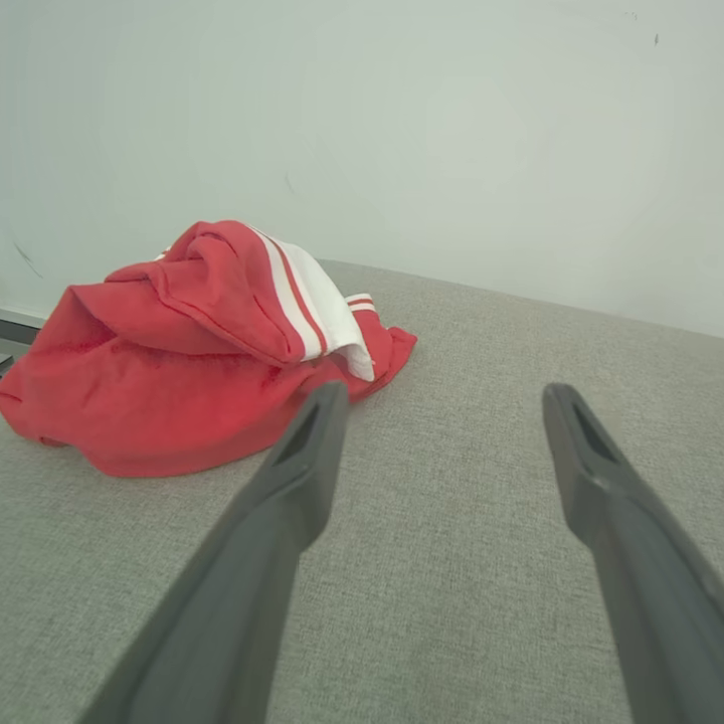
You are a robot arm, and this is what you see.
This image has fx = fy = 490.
[request] How wide does the hand have to open to take the garment near (178, 360)? Round it. Spell it out.
[reply] Ten centimetres
[request] What is the true length of the garment near (178, 360), not its size in pixels? Round it. Spell it out.
[reply] Sixteen centimetres
[request] How far into the scene is the garment near (178, 360), counting from the camera? Round it. Spell it out.
[reply] Twenty-two centimetres
